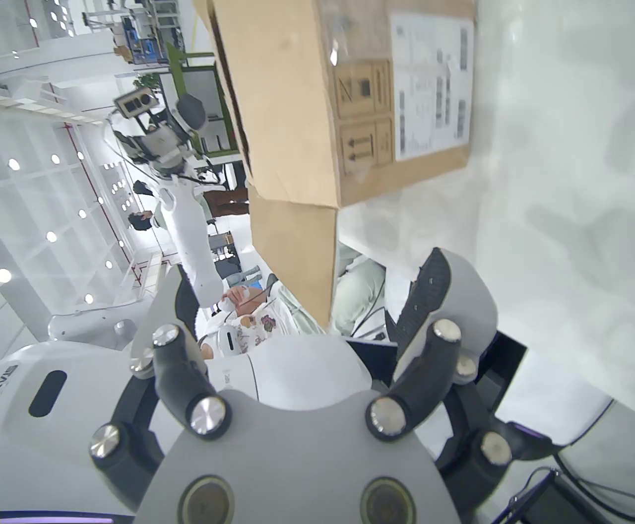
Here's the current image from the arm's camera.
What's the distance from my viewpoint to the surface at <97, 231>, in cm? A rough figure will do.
It's roughly 564 cm from the lens.
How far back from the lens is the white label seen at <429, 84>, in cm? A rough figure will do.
Around 18 cm.
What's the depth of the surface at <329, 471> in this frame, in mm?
That's 49 mm.
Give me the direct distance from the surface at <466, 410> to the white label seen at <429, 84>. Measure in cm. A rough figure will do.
About 22 cm apart.
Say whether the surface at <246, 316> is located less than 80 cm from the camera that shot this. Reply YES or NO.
NO.
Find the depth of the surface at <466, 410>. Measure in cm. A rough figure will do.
Close to 7 cm.
